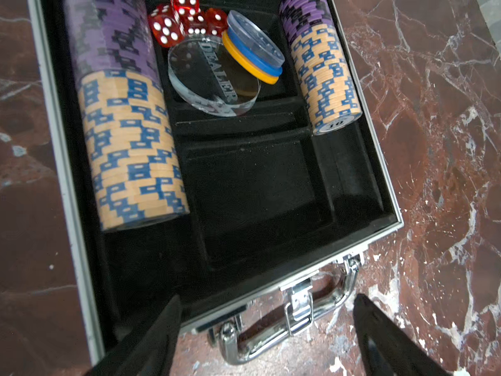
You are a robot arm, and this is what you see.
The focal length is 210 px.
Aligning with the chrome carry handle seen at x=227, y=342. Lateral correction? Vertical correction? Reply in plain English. Move the gripper 0.022 meters left and 0.045 meters down.
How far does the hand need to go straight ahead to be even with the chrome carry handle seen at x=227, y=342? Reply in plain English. Roughly 0.010 meters.
